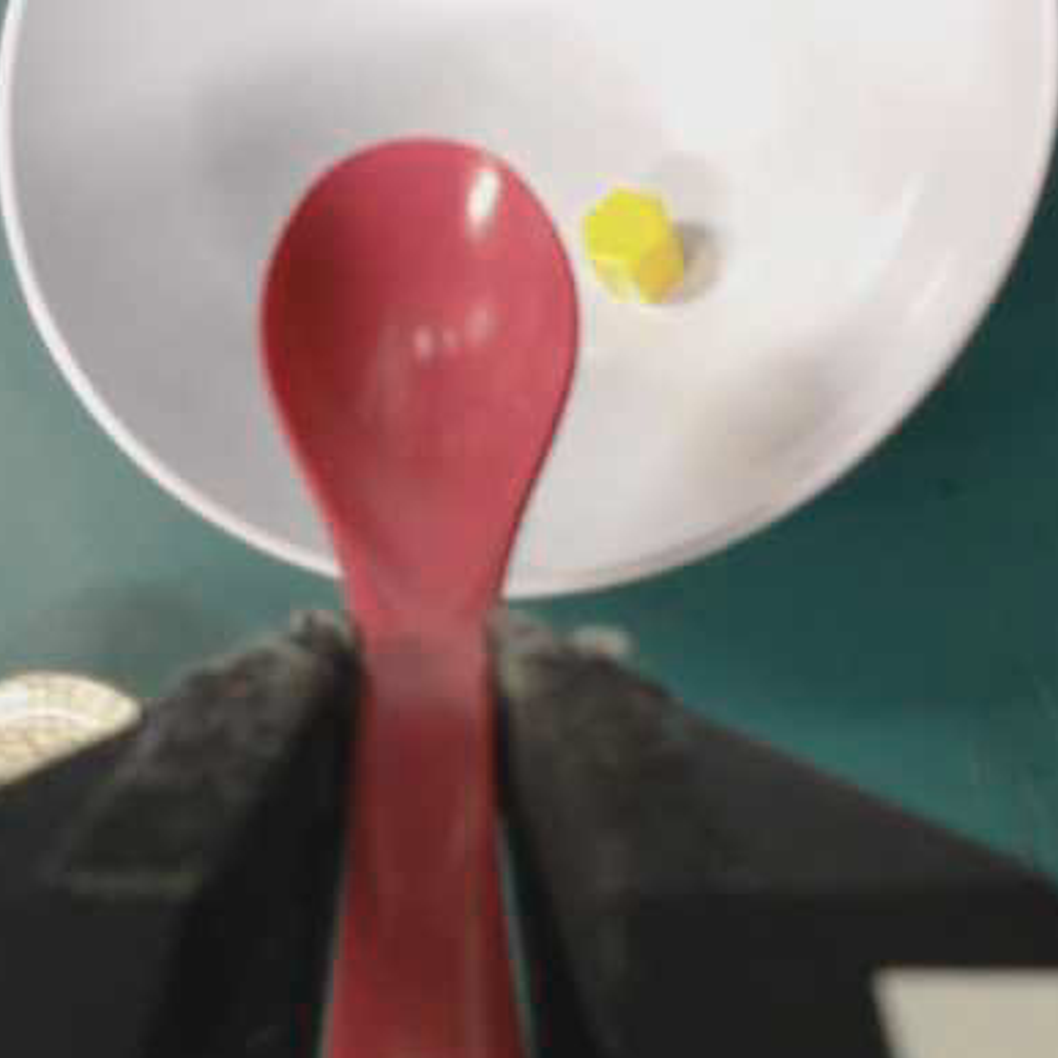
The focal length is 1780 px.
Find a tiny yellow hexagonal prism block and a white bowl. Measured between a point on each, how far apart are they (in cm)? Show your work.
Tiny yellow hexagonal prism block: at (635, 244), depth ≈ 29.4 cm
White bowl: at (824, 321), depth ≈ 28.3 cm
Difference across the image ≈ 3.2 cm
Depth difference = 29.4 - 28.3 = 1.1 cm
Distance = √(difference across the image² + depth difference²) = √(3.2² + 1.1²) = 3.4 cm
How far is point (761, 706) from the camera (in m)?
0.307
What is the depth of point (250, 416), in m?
0.289
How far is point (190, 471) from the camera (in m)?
0.268
